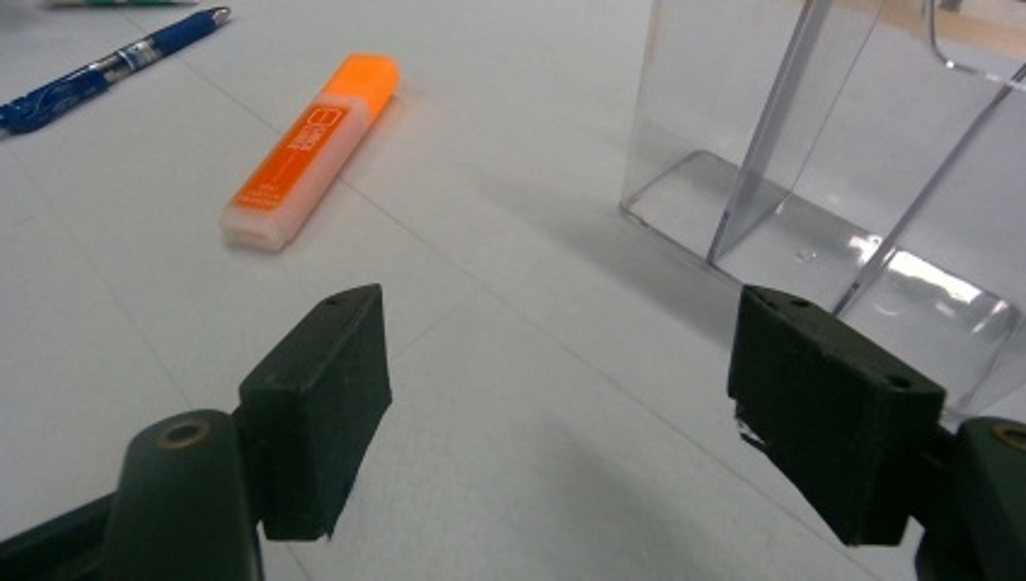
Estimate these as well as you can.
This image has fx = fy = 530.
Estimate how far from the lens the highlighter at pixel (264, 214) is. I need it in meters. 0.187
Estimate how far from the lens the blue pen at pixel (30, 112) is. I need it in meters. 0.247
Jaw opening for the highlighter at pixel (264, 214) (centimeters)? 2.5
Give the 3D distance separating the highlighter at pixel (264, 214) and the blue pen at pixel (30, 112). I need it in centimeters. 16.2
